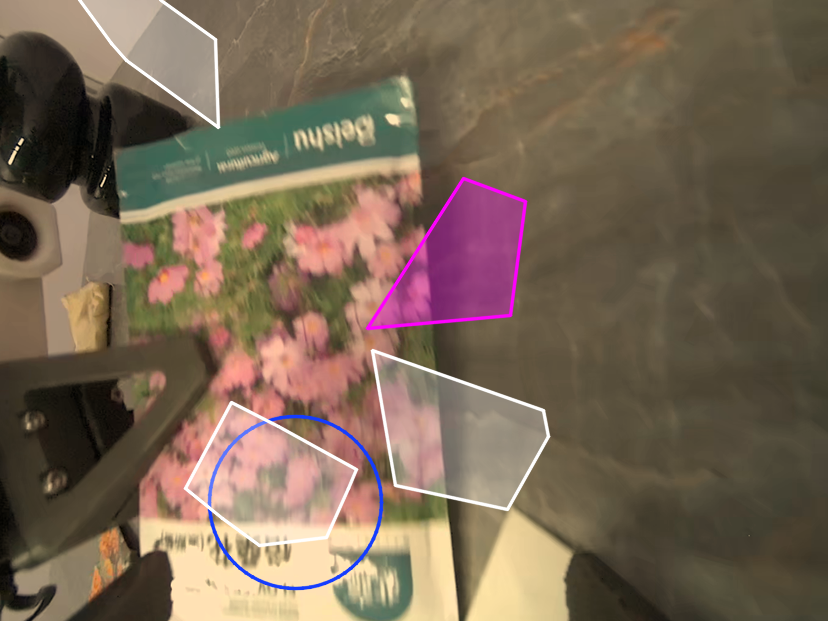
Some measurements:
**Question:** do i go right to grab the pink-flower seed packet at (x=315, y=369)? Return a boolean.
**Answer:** False

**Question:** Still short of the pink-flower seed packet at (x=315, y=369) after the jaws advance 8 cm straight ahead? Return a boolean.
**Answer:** False

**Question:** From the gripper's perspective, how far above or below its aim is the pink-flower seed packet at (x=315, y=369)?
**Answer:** In the end effector frame, the vertical misalignment between the approach axis and the pink-flower seed packet at (x=315, y=369) is 2.4 cm up.

